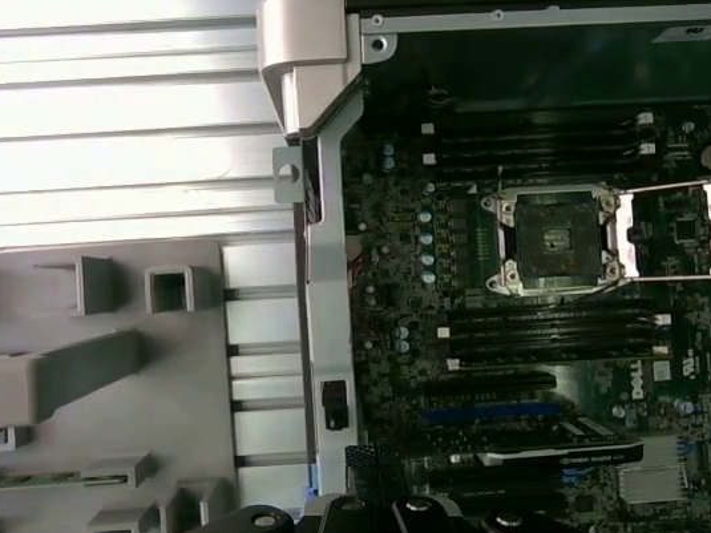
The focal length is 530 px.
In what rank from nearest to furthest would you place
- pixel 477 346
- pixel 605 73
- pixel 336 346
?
pixel 336 346 < pixel 605 73 < pixel 477 346

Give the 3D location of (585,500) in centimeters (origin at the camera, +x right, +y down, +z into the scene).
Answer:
(15.8, 16.0, 36.4)

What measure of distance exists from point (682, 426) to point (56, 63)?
51.6 centimetres

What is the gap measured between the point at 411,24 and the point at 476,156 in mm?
162

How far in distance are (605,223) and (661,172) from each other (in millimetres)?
57

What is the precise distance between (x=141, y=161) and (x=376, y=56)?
0.231m

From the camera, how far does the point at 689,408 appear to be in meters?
0.360

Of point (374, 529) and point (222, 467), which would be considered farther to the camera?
point (222, 467)

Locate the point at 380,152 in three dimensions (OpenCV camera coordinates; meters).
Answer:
(0.017, -0.078, 0.360)

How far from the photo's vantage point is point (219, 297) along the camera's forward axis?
1.225 feet

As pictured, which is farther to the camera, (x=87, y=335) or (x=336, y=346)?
(x=87, y=335)

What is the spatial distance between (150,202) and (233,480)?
206 mm

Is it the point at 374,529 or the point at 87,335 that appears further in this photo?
the point at 87,335

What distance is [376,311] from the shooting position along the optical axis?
1.176 ft

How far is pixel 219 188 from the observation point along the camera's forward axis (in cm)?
37.9

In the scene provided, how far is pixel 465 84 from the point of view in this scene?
0.306 metres

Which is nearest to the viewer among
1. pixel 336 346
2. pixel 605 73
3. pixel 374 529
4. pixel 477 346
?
pixel 374 529

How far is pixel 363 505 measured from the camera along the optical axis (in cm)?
11.0

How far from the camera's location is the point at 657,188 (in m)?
0.367

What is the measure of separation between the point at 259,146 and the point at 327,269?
0.196m

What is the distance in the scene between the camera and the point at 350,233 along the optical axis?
35.5cm

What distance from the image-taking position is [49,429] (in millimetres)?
365

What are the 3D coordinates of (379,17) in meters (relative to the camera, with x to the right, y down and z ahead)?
(0.010, -0.101, 0.213)
